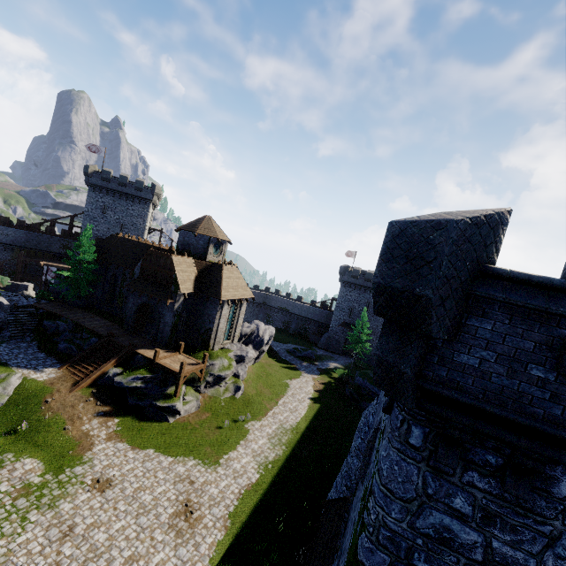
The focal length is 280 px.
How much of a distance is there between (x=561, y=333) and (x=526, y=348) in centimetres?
47

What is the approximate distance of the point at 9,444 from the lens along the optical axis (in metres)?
17.7

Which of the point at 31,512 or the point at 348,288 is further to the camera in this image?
the point at 348,288

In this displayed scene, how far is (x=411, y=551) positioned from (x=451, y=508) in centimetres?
116

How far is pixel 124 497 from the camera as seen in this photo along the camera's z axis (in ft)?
53.1

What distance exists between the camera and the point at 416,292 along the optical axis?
4.44m

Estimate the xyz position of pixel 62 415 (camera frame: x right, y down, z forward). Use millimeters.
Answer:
(-15764, 9446, 20219)

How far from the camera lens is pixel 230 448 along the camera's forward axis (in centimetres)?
2217

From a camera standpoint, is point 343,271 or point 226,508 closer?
point 226,508

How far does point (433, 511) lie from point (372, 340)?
51.6m

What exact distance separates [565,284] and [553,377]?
1.35 meters

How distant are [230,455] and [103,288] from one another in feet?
86.3

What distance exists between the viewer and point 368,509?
228 inches

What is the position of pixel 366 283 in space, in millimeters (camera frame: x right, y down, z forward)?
(16030, 85, 54281)

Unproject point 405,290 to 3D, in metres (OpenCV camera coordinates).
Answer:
(2.02, 0.12, 4.66)

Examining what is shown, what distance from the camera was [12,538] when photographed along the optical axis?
42.7 ft

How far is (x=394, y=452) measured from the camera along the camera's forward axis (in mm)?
5426

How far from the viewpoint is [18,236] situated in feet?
153

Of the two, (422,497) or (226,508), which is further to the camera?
(226,508)

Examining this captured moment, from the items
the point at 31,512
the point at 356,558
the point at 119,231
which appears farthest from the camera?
the point at 119,231

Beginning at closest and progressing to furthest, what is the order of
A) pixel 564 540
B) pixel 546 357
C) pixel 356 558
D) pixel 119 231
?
pixel 546 357
pixel 564 540
pixel 356 558
pixel 119 231

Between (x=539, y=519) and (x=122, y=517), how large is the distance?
18650 mm

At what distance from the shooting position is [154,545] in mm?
14156
